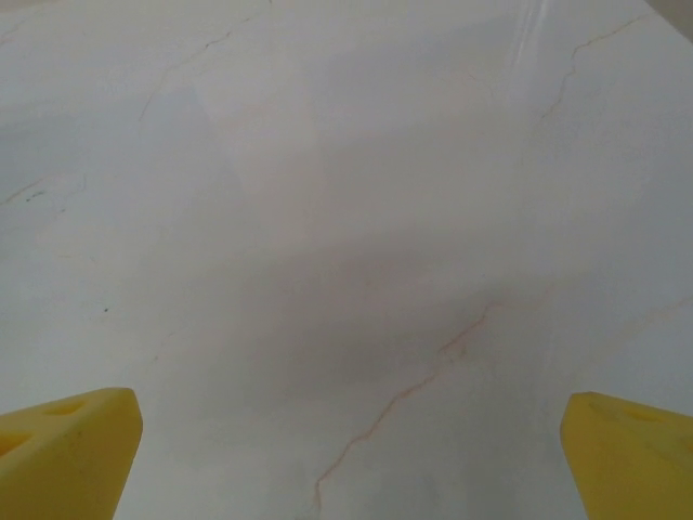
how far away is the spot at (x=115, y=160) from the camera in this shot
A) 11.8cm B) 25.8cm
B

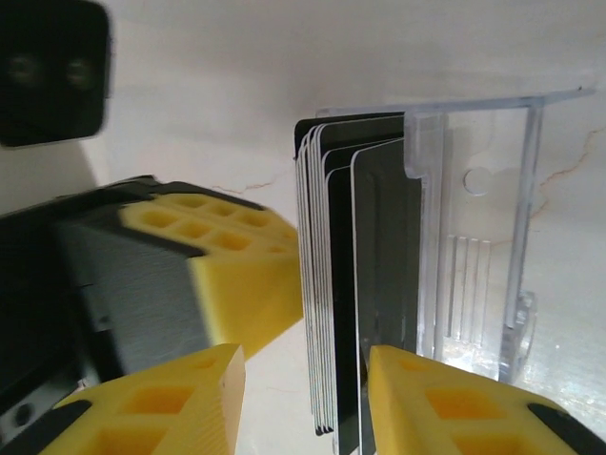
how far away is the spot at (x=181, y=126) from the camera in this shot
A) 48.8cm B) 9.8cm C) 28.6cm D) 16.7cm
C

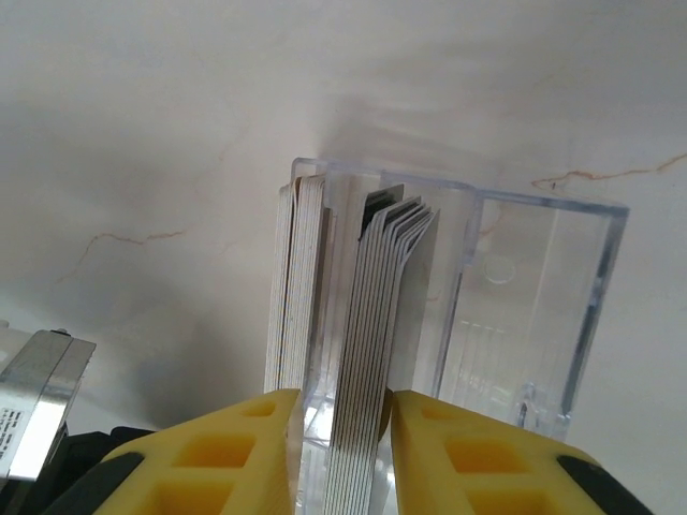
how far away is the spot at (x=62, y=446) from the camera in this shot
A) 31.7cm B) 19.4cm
B

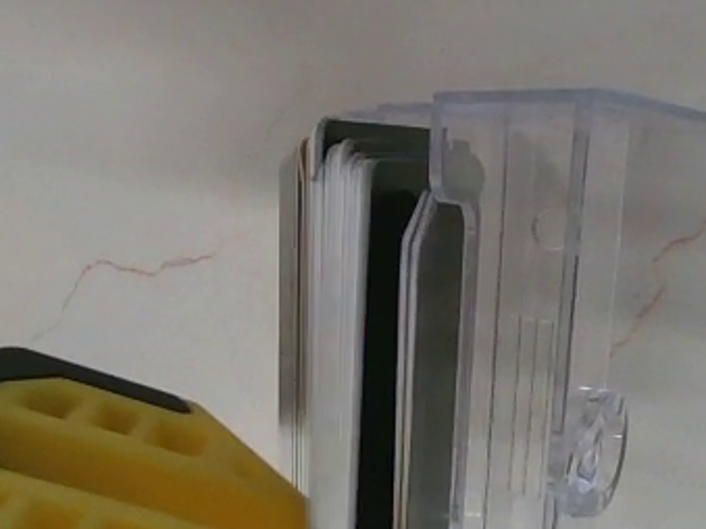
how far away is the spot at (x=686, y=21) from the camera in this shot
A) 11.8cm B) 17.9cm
B

